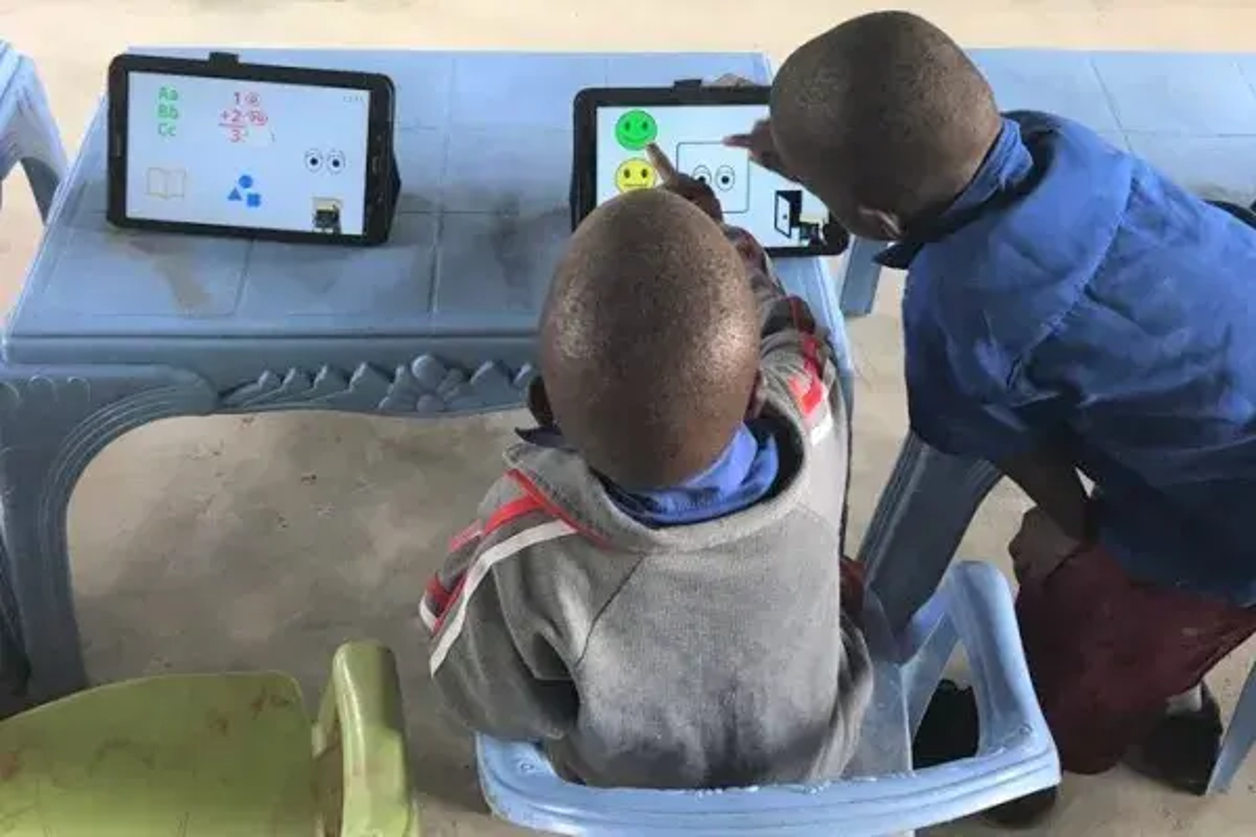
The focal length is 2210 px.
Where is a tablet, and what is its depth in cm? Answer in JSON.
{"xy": [250, 149], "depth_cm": 179.2}
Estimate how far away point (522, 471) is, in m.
1.42
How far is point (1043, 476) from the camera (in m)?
1.68
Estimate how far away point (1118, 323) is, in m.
1.53
